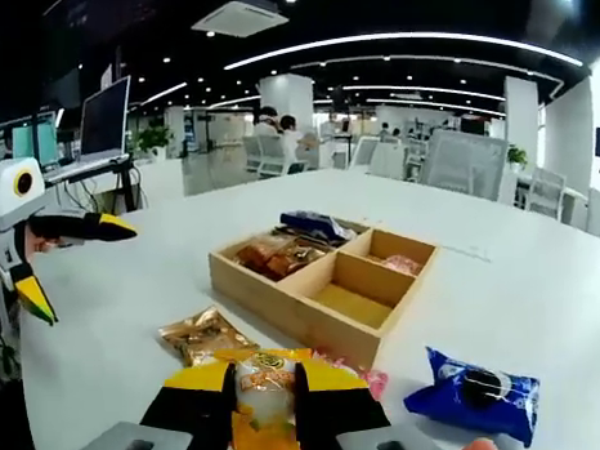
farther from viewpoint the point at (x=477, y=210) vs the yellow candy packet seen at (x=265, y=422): The point at (x=477, y=210)
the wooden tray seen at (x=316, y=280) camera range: 0.28 metres
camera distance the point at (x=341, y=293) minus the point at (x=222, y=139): -4.74 metres
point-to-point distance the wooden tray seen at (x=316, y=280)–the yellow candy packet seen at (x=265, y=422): 0.20 metres
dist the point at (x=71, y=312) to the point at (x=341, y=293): 0.32 metres
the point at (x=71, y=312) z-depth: 0.22 metres
